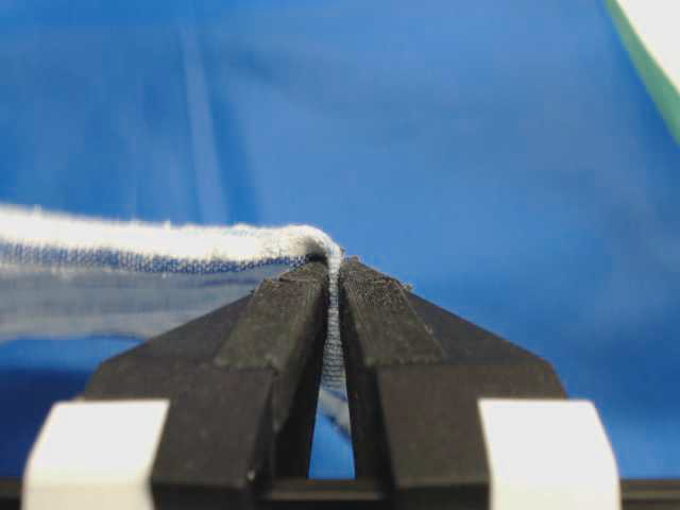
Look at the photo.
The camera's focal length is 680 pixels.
the spot at (527, 39) depth (from camera): 0.371 meters
how much farther the spot at (394, 153) is than the spot at (61, 430): 0.265 meters
camera range to the spot at (344, 456): 0.260 meters
depth reading for the spot at (574, 207): 0.323 meters
real distance the spot at (344, 456) to the spot at (394, 153): 0.149 meters
depth at the spot at (61, 123): 0.334 meters
depth to the spot at (548, 286): 0.303 meters
